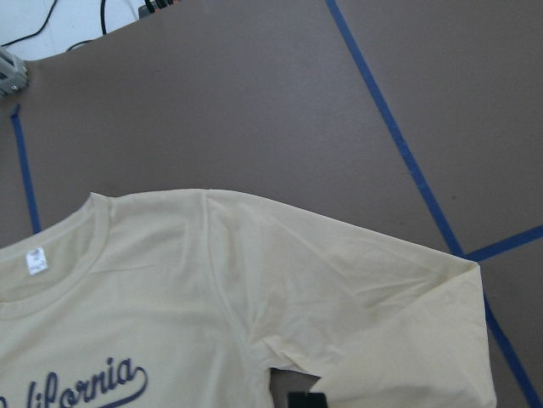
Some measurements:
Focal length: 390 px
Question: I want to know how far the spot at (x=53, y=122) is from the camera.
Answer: 0.47 metres

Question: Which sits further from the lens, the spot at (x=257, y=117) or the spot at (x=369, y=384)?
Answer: The spot at (x=257, y=117)

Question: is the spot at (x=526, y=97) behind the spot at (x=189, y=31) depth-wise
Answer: No

